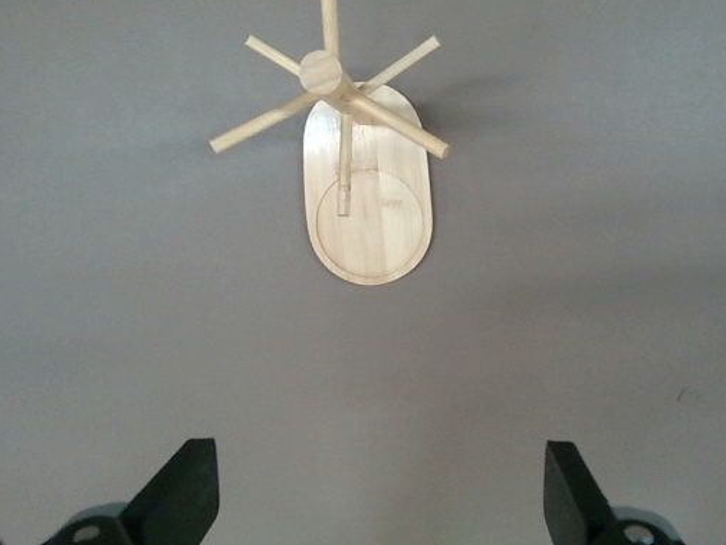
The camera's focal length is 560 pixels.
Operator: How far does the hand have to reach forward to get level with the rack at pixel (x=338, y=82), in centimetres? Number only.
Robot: 16.6
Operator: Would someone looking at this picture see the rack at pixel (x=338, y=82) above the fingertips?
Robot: yes
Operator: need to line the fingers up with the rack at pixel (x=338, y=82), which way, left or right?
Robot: left
